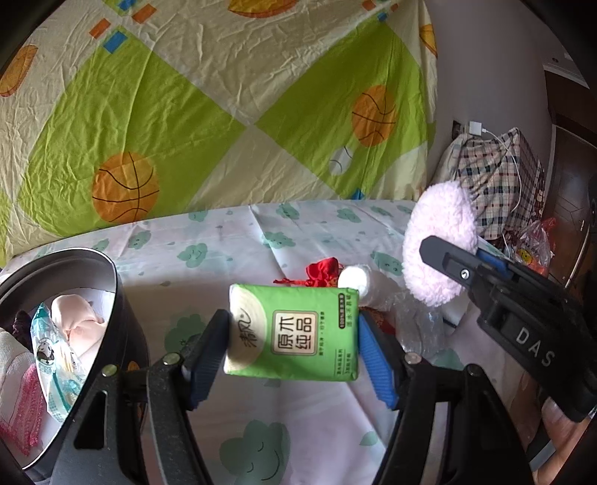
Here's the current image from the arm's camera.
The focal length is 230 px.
Question: how far away is point (189,173) from point (325,307)
(in metres) A rough figure will do. Answer in JSON.
Answer: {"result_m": 0.38}

Question: Tell me the distance between the camera and point (211,136). (in metres) A rough figure will do. Answer in JSON.
Answer: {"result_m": 0.35}

Question: Depth to point (417,240), please. (in metres) A rough figure will do. Answer in JSON.
Answer: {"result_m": 0.14}

